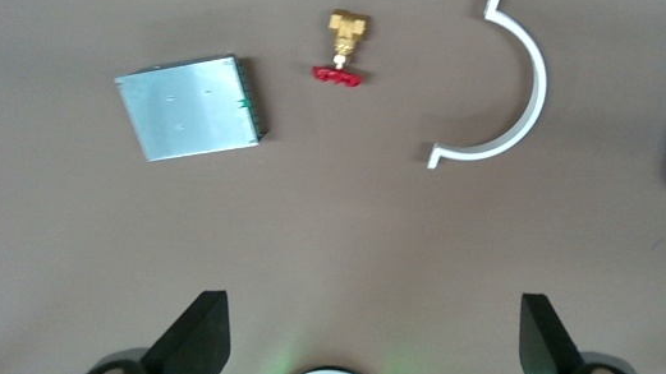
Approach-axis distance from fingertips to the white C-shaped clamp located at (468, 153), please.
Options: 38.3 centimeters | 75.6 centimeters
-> 38.3 centimeters
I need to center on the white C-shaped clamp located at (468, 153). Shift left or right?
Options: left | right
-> right
